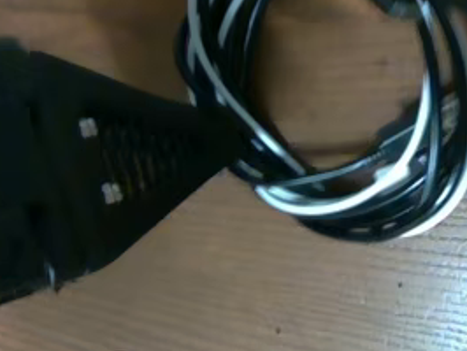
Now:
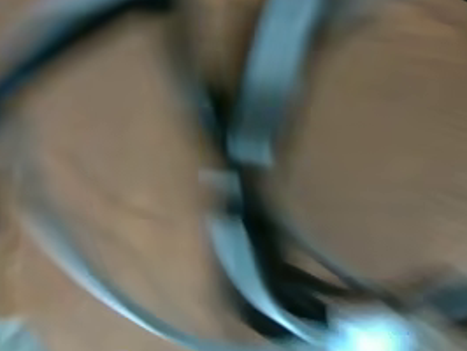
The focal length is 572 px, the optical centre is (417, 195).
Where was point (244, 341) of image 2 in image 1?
out of view
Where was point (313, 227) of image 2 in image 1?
hidden
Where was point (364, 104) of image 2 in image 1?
hidden
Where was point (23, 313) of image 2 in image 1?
out of view
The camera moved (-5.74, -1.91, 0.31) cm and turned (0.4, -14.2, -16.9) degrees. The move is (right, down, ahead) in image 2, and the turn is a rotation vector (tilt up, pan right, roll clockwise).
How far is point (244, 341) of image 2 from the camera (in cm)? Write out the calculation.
Match in image 1: out of view, so can't triangulate
Estimated depth: about 40.9 cm
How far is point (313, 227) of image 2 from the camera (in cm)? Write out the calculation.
Match in image 1: hidden, so can't triangulate
Estimated depth: about 35.5 cm
